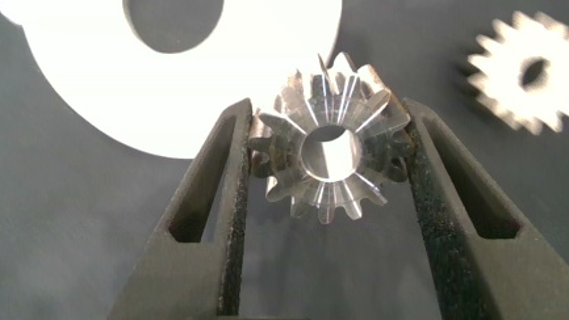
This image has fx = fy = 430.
Input: Estimate depth: point [560, 277]. (Unit: centimeters)
Output: The z-distance from the camera to point [560, 277] is 6.9 cm.
Input: Estimate how far from the lens point [346, 139] is. (Unit: centimeters)
Output: From the viewpoint of this photo, point [346, 139] is 11.1 cm away.
Input: What's the distance to point [321, 43] from the camera position (centimeters)?
Output: In camera coordinates, point [321, 43] has a depth of 18.1 cm.
Input: For point [70, 192] and point [301, 38], how much farther from the camera is the first (centimeters)?
Output: With point [301, 38] set to zero depth, point [70, 192] sits at 3.3 cm.
